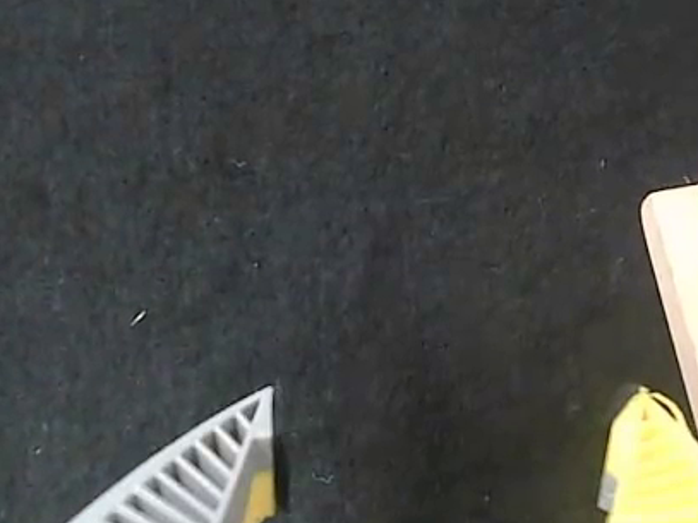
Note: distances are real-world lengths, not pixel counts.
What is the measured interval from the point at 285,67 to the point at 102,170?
0.049 m

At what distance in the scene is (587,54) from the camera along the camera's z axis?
6.99 inches

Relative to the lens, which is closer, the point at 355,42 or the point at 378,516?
the point at 378,516

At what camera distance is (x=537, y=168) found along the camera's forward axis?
0.171 metres

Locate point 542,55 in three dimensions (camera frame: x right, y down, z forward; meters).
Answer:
(0.043, -0.046, 0.178)

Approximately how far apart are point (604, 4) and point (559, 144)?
0.117ft

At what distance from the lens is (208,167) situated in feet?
0.583

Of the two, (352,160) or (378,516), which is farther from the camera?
(352,160)

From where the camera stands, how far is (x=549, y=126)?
0.569 feet

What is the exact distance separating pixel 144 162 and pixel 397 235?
61 mm

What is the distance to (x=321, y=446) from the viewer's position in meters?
0.159

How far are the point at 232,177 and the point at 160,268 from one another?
2.6 centimetres

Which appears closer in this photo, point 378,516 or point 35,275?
point 378,516

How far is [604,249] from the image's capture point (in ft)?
0.541

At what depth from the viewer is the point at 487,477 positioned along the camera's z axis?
0.506 ft

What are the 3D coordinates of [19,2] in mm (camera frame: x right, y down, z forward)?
(-82, -65, 195)

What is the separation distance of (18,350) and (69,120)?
0.055 m

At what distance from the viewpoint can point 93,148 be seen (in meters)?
0.182

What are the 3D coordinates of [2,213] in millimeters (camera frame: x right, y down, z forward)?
(-80, -11, 179)

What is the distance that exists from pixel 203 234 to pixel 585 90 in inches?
3.55

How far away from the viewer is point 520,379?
0.521ft
